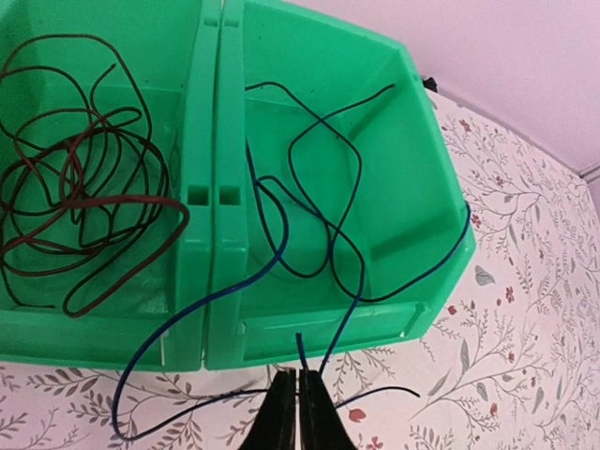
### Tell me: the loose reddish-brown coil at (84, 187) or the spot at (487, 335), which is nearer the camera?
The loose reddish-brown coil at (84, 187)

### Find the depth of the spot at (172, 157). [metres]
0.157 m

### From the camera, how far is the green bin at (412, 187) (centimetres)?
17.0 cm

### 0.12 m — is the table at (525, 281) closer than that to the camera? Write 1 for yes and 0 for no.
0

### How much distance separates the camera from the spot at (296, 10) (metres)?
0.151 m

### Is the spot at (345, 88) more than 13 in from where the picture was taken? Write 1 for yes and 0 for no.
0

